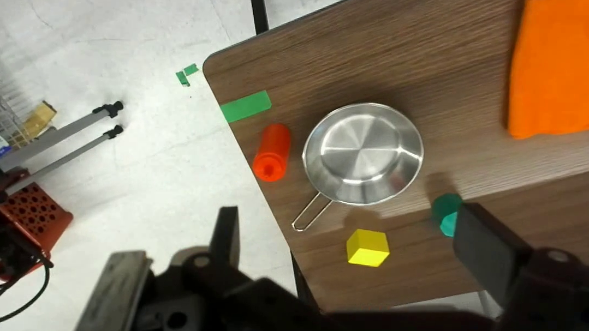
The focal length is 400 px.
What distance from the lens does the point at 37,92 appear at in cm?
126.0

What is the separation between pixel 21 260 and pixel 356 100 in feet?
4.576

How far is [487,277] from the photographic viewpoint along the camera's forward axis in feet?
0.459

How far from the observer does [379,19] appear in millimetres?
419

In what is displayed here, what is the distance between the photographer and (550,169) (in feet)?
1.617

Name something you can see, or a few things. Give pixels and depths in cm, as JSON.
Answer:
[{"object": "pan", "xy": [362, 154], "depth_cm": 49.5}, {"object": "floor", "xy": [168, 198], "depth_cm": 142.9}, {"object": "red-orange bottle", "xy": [273, 150], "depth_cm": 41.0}, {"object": "table", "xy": [452, 52], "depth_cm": 43.1}]

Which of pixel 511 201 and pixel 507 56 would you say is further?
pixel 511 201

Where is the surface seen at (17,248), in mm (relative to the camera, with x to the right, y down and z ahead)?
(-940, 281, 1312)

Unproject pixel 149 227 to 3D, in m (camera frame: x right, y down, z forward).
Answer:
(-0.555, 0.238, 1.501)

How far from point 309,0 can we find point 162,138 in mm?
635

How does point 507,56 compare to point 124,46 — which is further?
point 124,46

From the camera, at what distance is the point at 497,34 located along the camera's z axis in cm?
42.0

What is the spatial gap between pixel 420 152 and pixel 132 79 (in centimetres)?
101.4

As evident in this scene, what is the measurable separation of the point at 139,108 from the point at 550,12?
113.7 centimetres

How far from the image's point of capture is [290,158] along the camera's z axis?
50.9cm

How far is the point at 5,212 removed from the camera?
1259 millimetres

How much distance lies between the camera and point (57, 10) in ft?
3.684

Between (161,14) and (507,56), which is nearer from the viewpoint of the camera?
(507,56)
